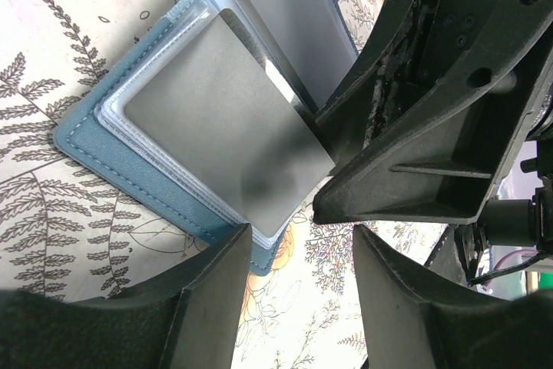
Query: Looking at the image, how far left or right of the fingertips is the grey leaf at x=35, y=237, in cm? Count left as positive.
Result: +7.8
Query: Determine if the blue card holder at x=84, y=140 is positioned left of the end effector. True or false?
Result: true
